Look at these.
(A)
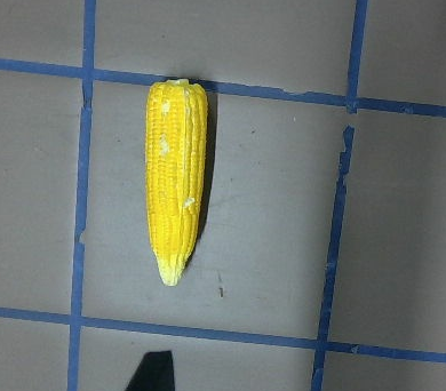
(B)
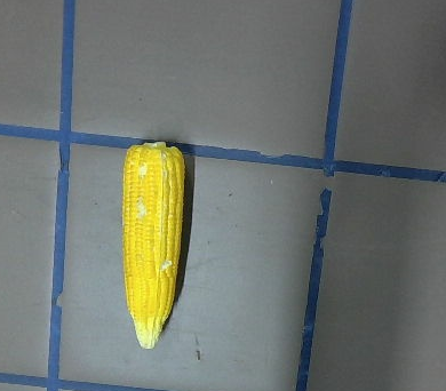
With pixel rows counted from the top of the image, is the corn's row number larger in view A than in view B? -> no
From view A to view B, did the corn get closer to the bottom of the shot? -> yes
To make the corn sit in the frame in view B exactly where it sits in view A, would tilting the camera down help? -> yes
